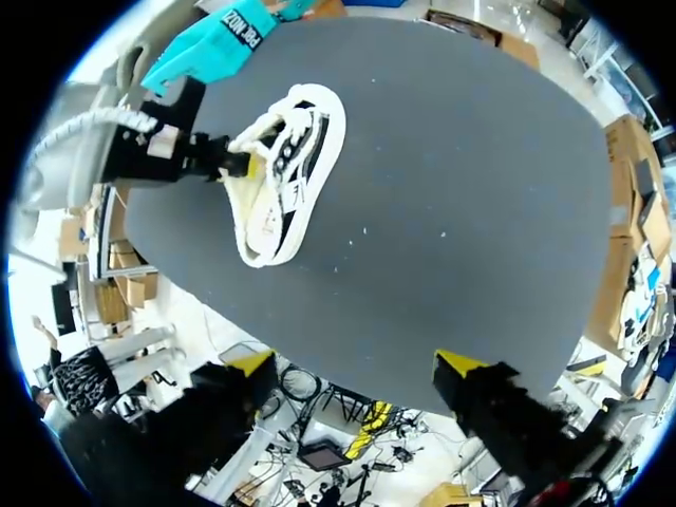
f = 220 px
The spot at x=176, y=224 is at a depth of 34.0 centimetres.
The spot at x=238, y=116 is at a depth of 29.7 centimetres.
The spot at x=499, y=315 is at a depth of 24.4 centimetres.
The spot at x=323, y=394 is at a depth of 101.2 centimetres.
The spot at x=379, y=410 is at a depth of 103.8 centimetres.
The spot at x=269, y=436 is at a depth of 75.9 centimetres.
